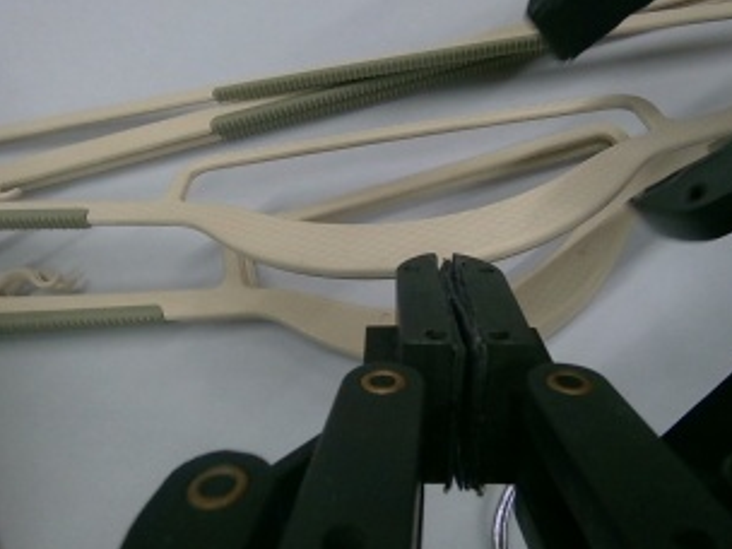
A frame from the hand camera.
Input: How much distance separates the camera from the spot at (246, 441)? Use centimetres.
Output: 17.5 cm
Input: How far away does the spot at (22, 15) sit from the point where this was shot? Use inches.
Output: 10.3 in
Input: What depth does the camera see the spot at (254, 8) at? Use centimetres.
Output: 24.7 cm
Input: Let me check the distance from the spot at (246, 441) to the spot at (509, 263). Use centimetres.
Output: 10.9 cm
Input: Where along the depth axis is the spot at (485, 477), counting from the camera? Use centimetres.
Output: 7.8 cm
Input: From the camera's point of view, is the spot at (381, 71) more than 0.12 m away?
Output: yep
